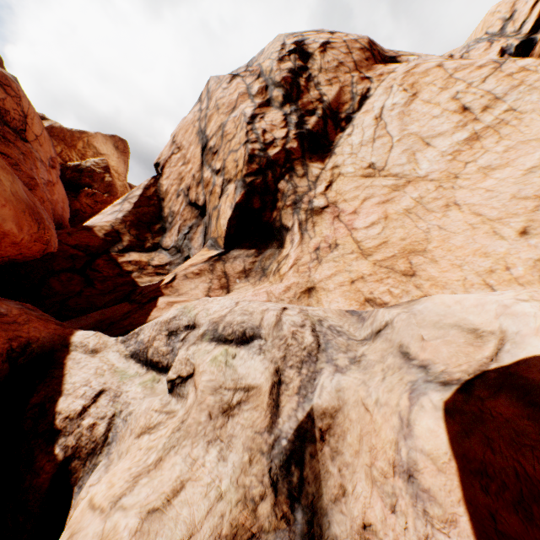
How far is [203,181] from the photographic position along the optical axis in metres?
16.8

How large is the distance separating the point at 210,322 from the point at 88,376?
3.29 metres

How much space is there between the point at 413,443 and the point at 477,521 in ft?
1.31

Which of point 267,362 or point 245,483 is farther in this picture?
point 267,362

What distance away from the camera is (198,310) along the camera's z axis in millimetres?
5961

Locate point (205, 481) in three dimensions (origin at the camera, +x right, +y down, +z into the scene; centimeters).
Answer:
(-63, 206, 263)

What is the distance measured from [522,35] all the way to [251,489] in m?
24.2

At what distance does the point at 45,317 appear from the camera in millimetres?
6715

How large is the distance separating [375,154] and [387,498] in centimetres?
1379

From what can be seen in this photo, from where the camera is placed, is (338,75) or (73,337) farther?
(338,75)

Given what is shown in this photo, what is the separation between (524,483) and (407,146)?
14.0 metres

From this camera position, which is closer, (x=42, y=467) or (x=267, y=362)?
(x=267, y=362)

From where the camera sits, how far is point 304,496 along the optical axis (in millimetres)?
2439

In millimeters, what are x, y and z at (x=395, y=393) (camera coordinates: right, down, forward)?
(931, 918, 2006)

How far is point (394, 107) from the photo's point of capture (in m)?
14.0

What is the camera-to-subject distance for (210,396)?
3354 mm

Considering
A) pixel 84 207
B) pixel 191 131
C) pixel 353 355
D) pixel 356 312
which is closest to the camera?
pixel 353 355

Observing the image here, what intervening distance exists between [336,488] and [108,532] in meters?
1.94

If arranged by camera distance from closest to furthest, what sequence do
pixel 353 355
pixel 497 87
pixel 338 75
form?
1. pixel 353 355
2. pixel 497 87
3. pixel 338 75

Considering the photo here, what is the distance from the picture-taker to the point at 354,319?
384 cm

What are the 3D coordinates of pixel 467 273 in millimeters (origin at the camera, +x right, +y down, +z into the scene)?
(5458, 105, 7480)

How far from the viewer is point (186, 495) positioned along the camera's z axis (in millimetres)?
2535

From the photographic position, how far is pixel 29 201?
34.1 ft
